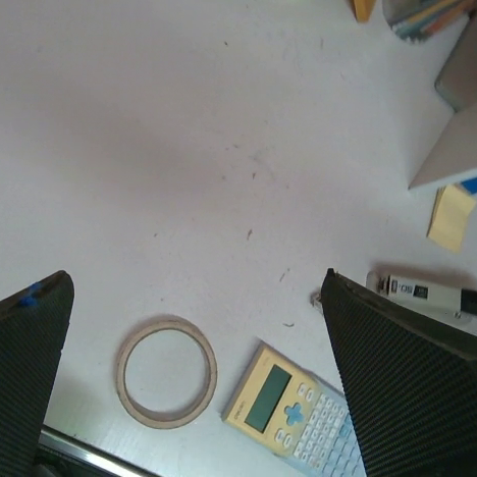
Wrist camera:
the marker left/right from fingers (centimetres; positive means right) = +25.5
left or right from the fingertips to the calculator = right
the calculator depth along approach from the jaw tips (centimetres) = 2.8
